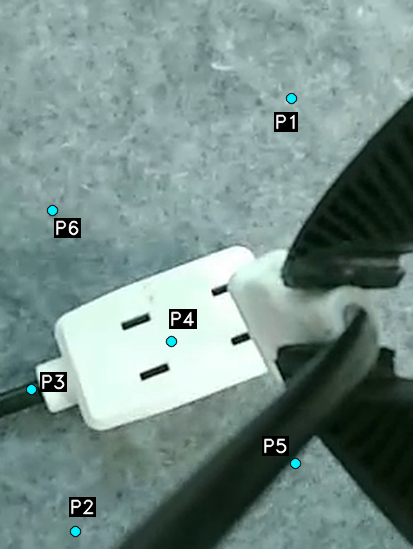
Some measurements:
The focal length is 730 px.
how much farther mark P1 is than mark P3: 0.030 meters
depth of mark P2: 0.173 meters
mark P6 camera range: 0.183 meters
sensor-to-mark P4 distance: 0.164 meters
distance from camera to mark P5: 0.188 meters
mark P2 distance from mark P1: 0.126 meters
